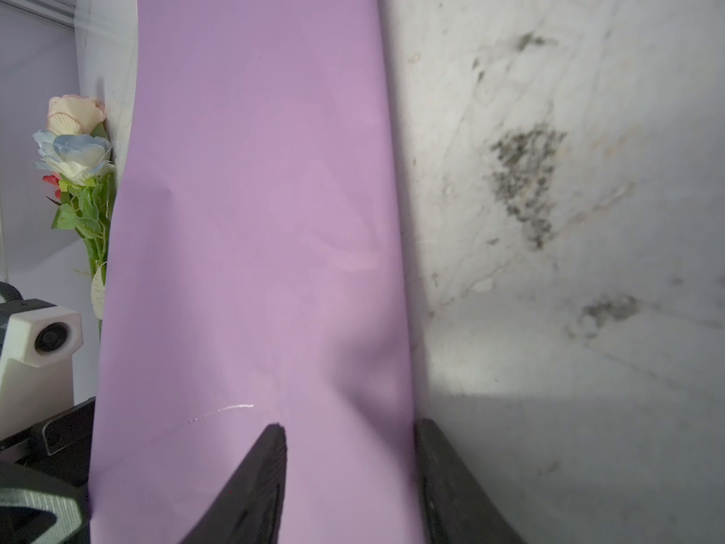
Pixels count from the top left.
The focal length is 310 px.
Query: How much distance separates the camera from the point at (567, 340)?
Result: Roughly 2.9 inches.
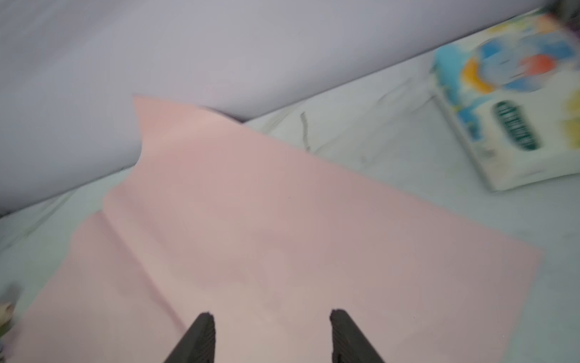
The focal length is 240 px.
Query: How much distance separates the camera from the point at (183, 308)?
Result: Roughly 11.5 inches.
